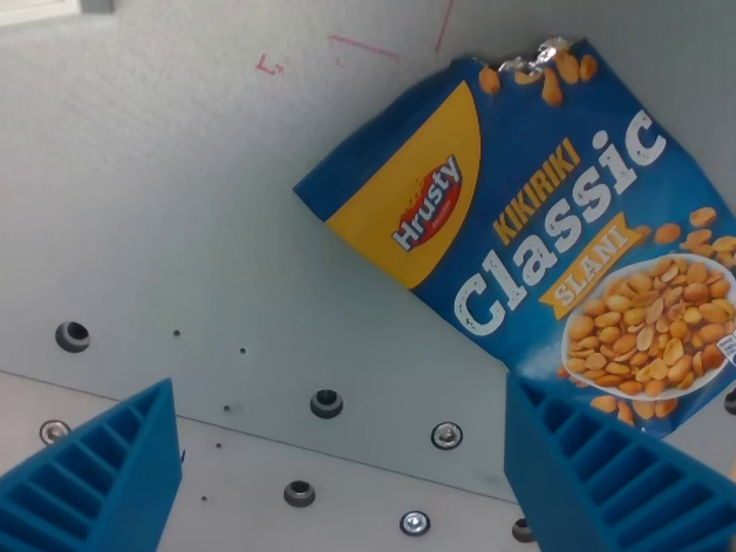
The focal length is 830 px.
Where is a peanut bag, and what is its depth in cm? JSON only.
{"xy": [560, 234], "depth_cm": 38.0}
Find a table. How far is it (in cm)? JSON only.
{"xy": [135, 180], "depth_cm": 40.8}
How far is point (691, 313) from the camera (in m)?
0.404
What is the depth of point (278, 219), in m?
0.414
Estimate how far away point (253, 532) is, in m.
0.484
